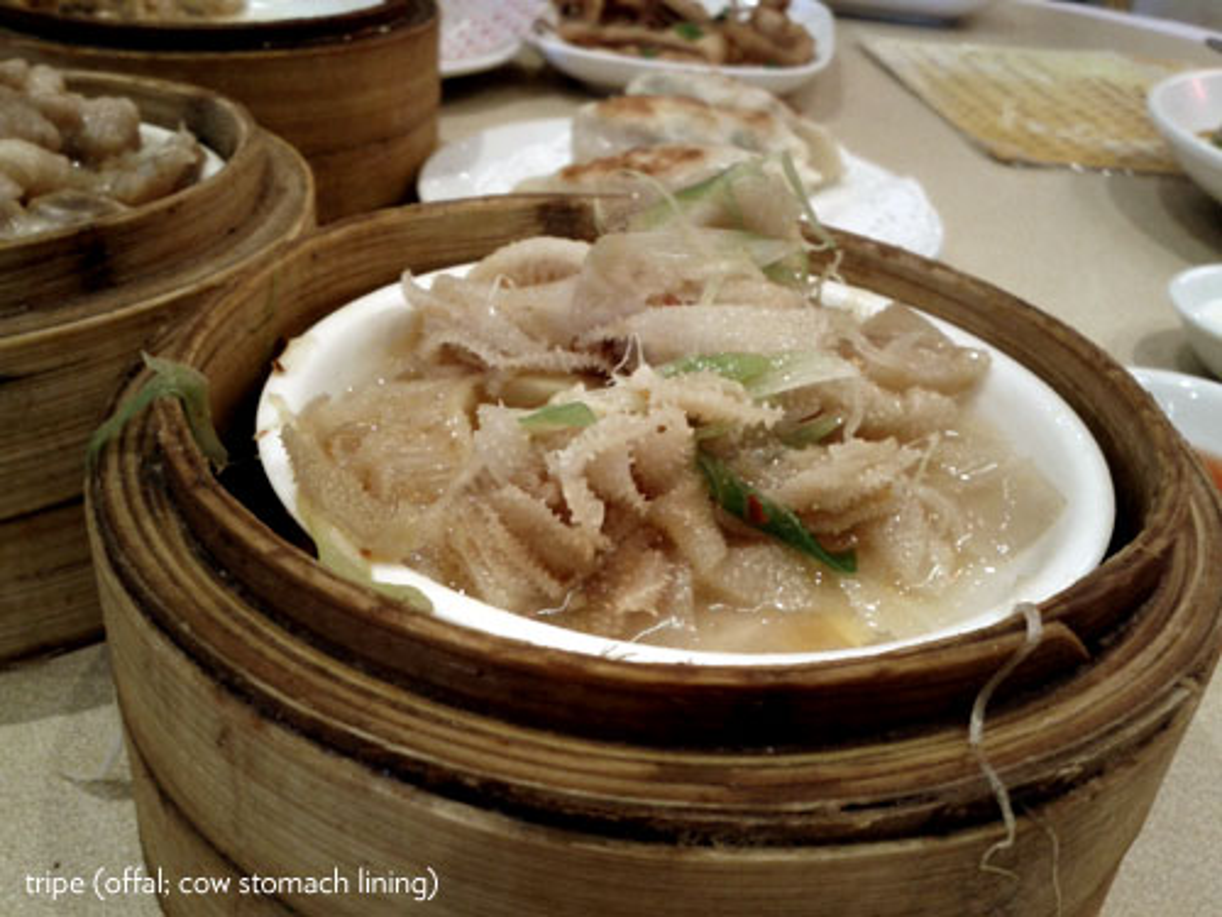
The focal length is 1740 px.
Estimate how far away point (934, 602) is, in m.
0.243
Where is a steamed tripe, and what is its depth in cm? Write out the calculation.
Pixel: (680, 441)
Edges: (314, 404), (1054, 492)
Size in pixels = √((1054 − 314)² + (492 − 404)²) = 745 px
Physical size ≈ 10.6 cm
Distance from the camera = focal length × physical size ÷ size in pixels = 1740 × 10.6 ÷ 745 = 24.8 cm
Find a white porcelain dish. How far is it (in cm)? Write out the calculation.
Pixel: (998, 394)
Edges: (257, 431), (1108, 519)
Size in pixels = √((1108 − 257)² + (519 − 431)²) = 856 px
Physical size ≈ 13.1 cm
Distance from the camera = focal length × physical size ÷ size in pixels = 1740 × 13.1 ÷ 856 = 26.6 cm
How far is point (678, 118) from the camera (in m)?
0.496
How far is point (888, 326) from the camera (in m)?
0.281
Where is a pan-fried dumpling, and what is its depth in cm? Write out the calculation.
Pixel: (700, 130)
Edges: (575, 116), (837, 150)
Size in pixels = √((837 − 575)² + (150 − 116)²) = 264 px
Physical size ≈ 7.5 cm
Distance from the camera = focal length × physical size ÷ size in pixels = 1740 × 7.5 ÷ 264 = 49.4 cm
